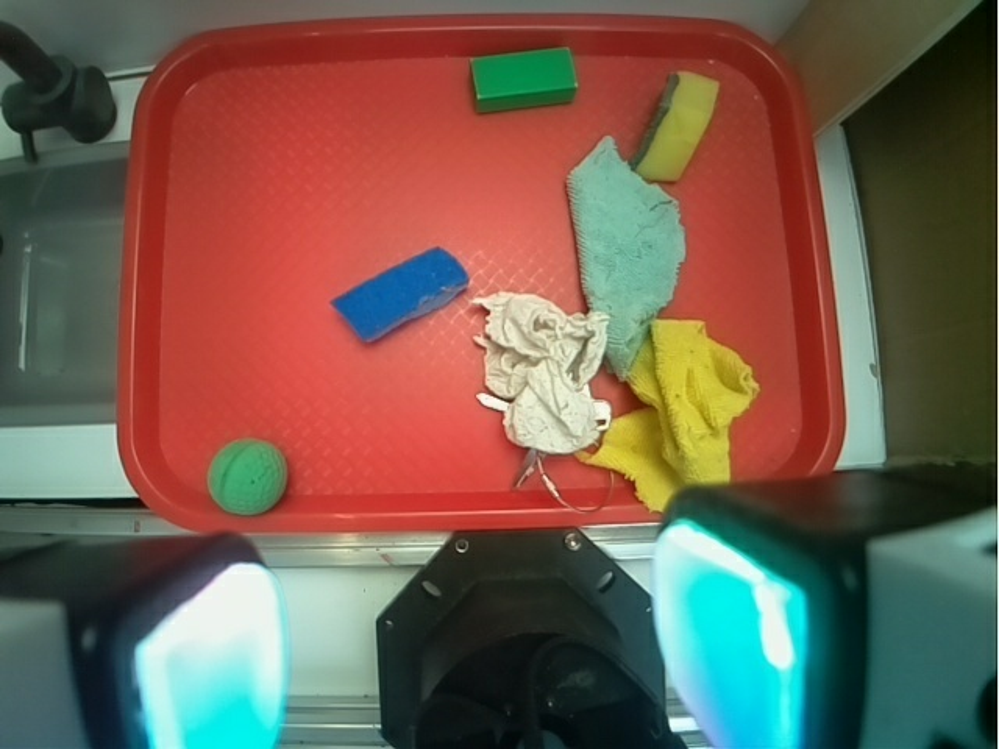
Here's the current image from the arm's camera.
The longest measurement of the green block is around 61 mm.
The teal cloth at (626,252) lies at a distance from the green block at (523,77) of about 120 mm.
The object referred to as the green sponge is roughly 62 mm long.
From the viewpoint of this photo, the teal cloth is 288 mm away.
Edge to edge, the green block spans 34 mm.
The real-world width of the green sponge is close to 25 mm.
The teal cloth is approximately 61 mm in width.
